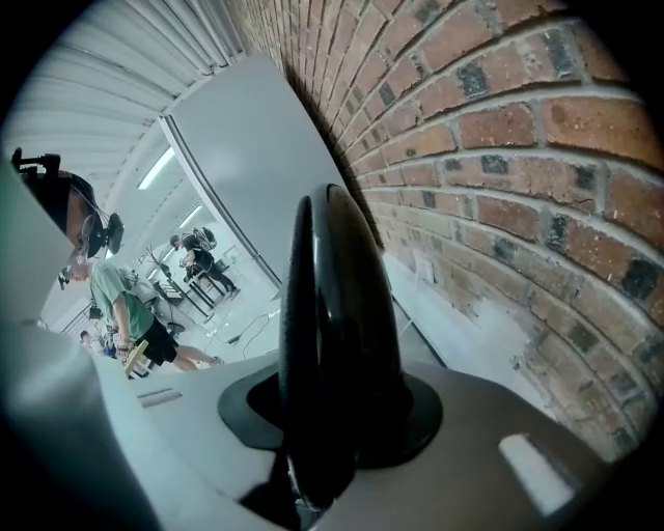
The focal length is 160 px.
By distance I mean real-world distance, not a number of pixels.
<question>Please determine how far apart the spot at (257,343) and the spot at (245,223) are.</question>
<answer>44.9 inches</answer>
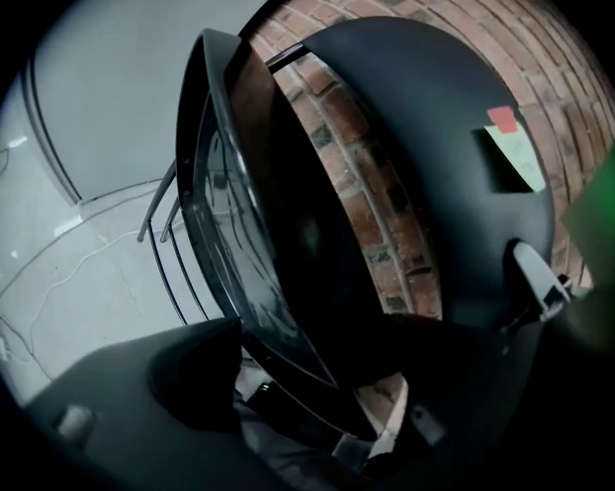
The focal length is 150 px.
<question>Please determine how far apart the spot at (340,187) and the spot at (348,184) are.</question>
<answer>0.6 inches</answer>
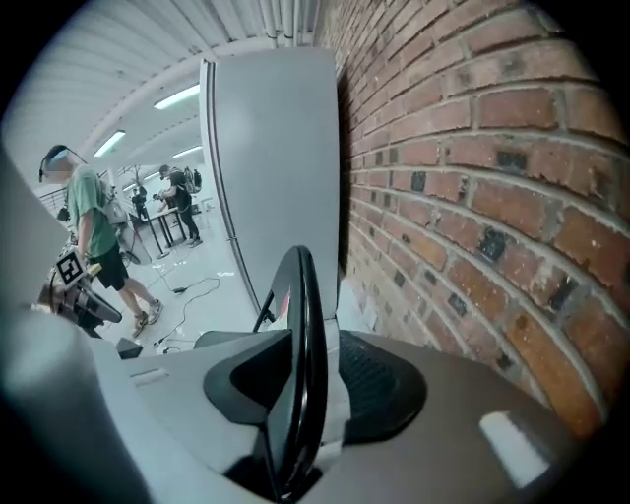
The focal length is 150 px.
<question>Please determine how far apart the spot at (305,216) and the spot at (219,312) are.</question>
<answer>42.9 inches</answer>
